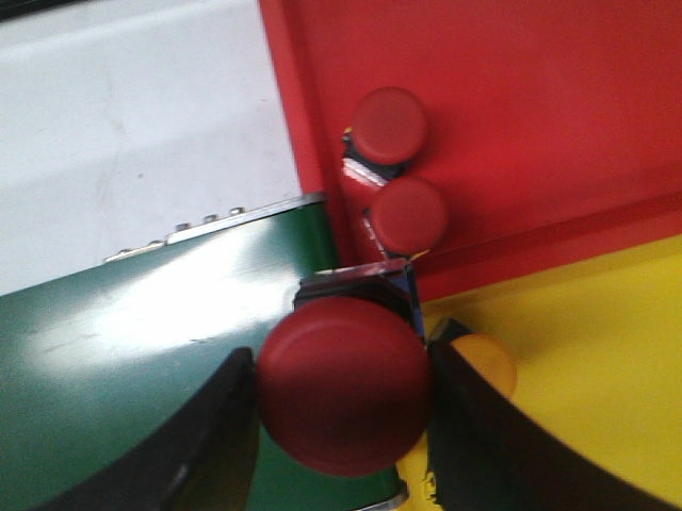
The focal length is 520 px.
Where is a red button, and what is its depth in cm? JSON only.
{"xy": [389, 127], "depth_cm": 25.2}
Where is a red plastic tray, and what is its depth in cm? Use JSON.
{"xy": [550, 98], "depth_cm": 33.0}
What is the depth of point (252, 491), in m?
0.253
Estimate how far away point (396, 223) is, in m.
0.249
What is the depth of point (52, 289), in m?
0.256
